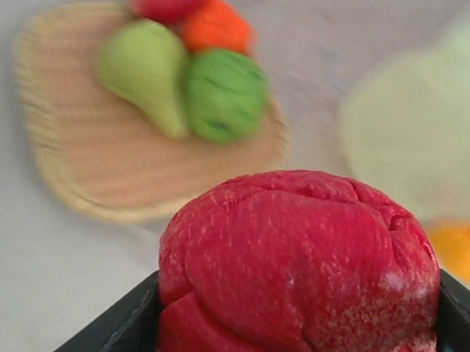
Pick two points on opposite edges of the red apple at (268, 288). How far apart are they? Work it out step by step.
Physical size ~ 5.2 cm
Edge pixels: (160, 288), (440, 288)
Size in pixels = 440 - 160 = 280 px
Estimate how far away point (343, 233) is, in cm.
7.6
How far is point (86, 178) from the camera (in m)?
0.30
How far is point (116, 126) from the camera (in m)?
0.33
